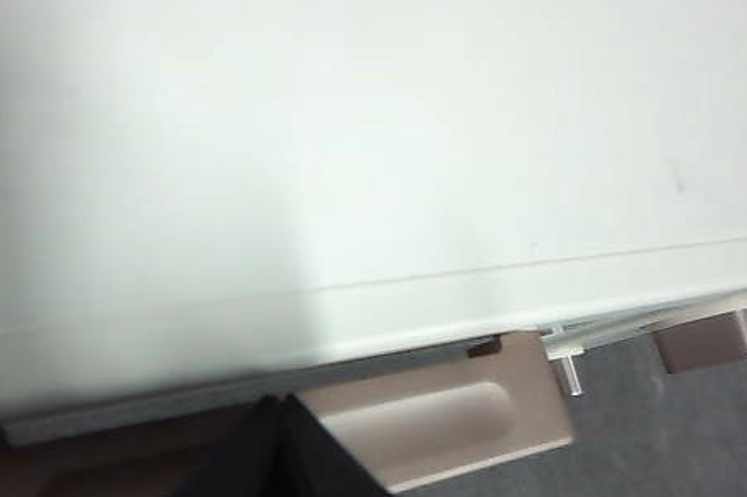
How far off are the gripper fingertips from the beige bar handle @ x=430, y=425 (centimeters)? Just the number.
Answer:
4.3
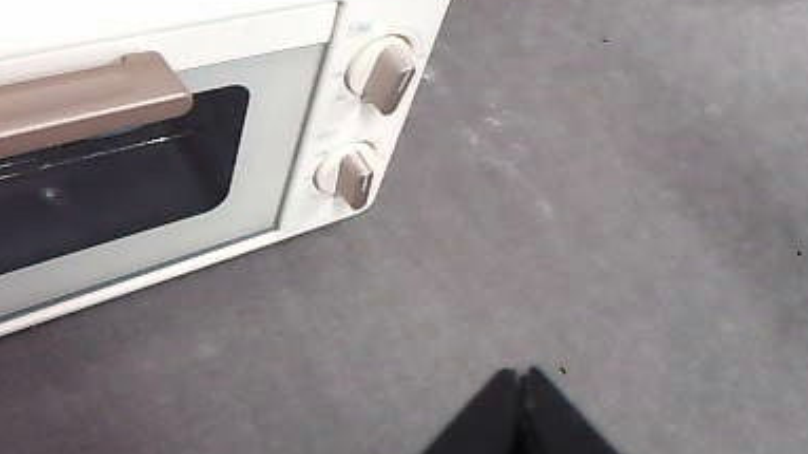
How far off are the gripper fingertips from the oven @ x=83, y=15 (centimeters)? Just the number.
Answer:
28.0
